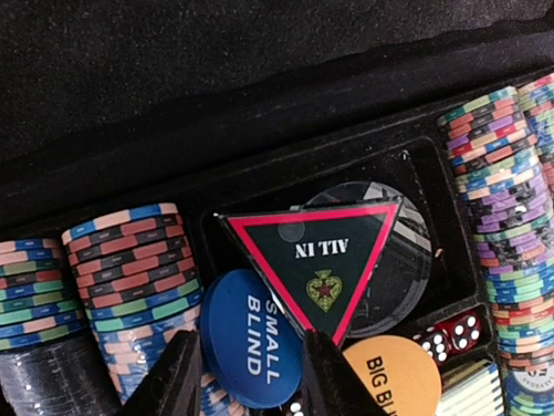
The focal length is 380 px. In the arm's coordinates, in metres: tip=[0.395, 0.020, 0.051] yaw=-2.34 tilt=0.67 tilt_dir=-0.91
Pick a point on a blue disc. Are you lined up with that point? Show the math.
Blue disc: at (250, 343)
Spot straight below the gripper: (247, 335)
Gap right in the picture ≈ 0.001 m
Gap up in the picture ≈ -0.003 m
Picture right, in the arm's axes = (cos(yaw), sin(yaw)) = (cos(-2.34), sin(-2.34)) = (-0.696, -0.718)
Picture up, in the arm's axes = (-sin(yaw), cos(yaw)) = (0.718, -0.696)
Move = gap right × picture right + gap up × picture up = 0.001 × (-0.696, -0.718) + (-0.003) × (0.718, -0.696) = (-0.003, 0.001) m
Target = tip + move = (0.395, 0.020) + (-0.003, 0.001) = (0.392, 0.021) m
Length of the move = √((-0.003)² + 0.001²) = 0.003 m
Lined up (within 0.02 m)? 0.003 < 0.02, so yes
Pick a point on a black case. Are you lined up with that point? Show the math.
Black case: at (211, 55)
Spot straight below the gripper: (247, 335)
Gap right in the picture ≈ -0.012 m
Gap up in the picture ≈ 0.082 m
Picture right, in the arm's axes = (cos(yaw), sin(yaw)) = (cos(-2.34), sin(-2.34)) = (-0.696, -0.718)
Picture up, in the arm's axes = (-sin(yaw), cos(yaw)) = (0.718, -0.696)
Move = gap right × picture right + gap up × picture up = -0.012 × (-0.696, -0.718) + 0.082 × (0.718, -0.696) = (0.067, -0.048) m
Target = tip + move = (0.395, 0.020) + (0.067, -0.048) = (0.462, -0.028) m
Length of the move = √(0.067² + (-0.048)²) = 0.082 m
Lined up (within 0.02 m)? 0.082 ≥ 0.02, so no
